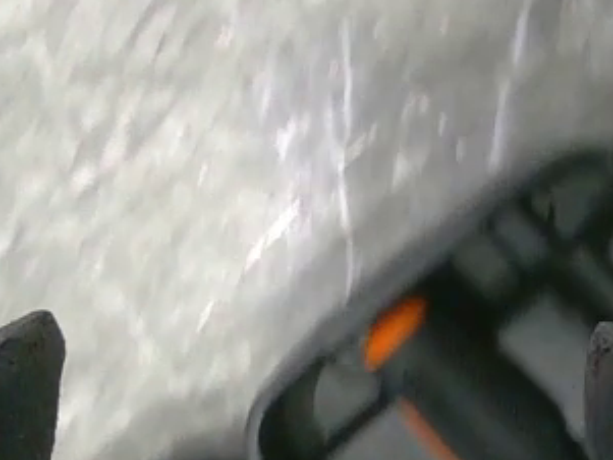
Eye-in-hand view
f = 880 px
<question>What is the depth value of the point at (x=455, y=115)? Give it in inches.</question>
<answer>9.7</answer>
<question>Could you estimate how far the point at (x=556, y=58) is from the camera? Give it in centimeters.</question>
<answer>23.6</answer>
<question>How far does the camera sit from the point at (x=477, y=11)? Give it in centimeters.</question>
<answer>23.8</answer>
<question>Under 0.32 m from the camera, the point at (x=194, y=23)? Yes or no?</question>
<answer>Yes.</answer>
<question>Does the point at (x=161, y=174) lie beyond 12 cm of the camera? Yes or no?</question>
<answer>Yes.</answer>
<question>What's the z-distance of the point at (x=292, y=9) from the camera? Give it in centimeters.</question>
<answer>25.0</answer>
